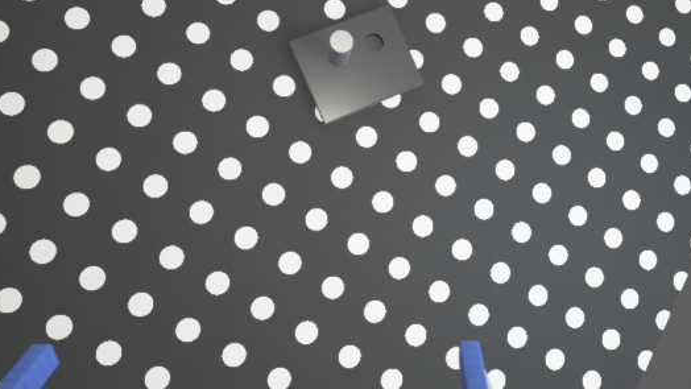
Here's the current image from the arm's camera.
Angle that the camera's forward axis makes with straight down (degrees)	4 degrees
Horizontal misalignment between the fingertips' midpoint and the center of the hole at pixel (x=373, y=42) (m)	0.190 m
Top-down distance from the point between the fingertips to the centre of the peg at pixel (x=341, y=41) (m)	0.167 m
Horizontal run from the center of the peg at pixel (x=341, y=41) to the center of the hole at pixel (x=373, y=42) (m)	0.034 m
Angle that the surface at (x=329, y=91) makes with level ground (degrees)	0 degrees
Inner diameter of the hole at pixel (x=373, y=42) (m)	0.017 m
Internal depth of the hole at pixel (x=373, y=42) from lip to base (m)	0.007 m
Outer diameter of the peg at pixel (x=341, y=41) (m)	0.018 m
